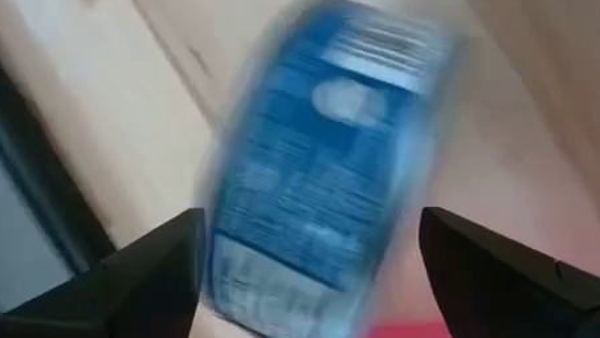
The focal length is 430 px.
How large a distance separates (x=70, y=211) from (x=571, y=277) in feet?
0.719

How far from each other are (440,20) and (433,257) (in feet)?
0.237

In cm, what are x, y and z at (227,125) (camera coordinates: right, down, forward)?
(-3.0, -1.8, 17.3)

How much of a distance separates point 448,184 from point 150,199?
13.5cm

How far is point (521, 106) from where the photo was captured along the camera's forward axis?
130 millimetres

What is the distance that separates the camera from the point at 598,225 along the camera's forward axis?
13.2 cm

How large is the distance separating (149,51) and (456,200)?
134mm

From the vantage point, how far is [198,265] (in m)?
0.096

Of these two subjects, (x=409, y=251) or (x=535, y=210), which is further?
(x=409, y=251)

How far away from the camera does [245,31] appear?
15.6 cm

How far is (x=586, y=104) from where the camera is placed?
0.403 feet

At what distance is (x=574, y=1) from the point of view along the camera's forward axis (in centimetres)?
11.6

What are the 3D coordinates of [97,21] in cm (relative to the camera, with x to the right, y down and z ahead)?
(-9.0, -6.5, 18.2)

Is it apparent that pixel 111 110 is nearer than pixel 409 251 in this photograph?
No

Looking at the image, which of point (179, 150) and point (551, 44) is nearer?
point (551, 44)

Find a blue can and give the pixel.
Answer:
(325, 169)

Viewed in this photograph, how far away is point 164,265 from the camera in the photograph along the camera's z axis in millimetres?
76

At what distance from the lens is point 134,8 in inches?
6.79
